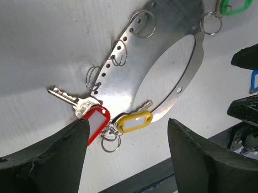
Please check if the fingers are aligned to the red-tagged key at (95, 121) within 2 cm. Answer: nope
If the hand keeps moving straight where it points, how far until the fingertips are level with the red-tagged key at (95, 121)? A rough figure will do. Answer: 3 cm
